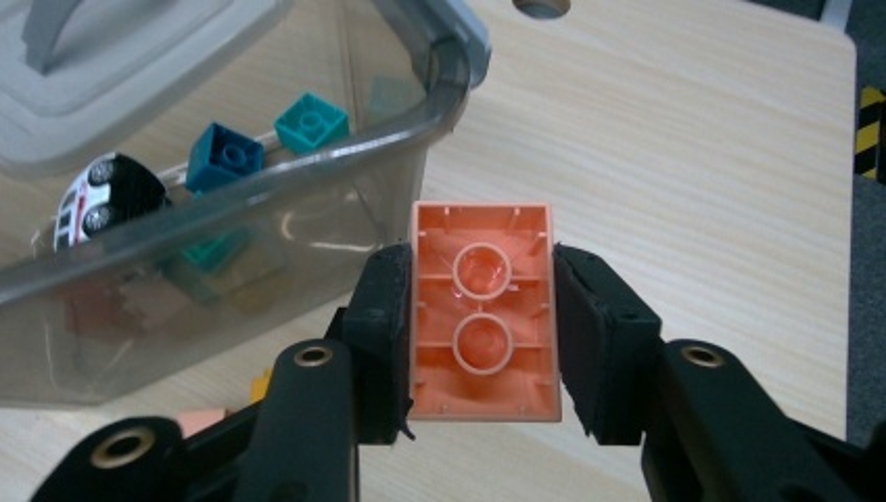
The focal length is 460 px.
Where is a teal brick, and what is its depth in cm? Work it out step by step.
Location: (312, 122)
Edge pixels: (277, 136), (340, 107)
Span in pixels = sqrt((340 - 277)^2 + (136 - 107)^2) = 69 px
Physical span: about 4.1 cm
Distance = focal length * physical span / span in pixels = 460 * 4.1 / 69 = 27.3 cm
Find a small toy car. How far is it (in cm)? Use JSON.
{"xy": [103, 193], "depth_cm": 22.1}
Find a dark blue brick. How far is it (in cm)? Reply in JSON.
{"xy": [224, 157], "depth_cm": 25.9}
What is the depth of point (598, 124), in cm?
31.8
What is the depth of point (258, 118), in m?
0.309
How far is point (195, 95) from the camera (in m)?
0.317
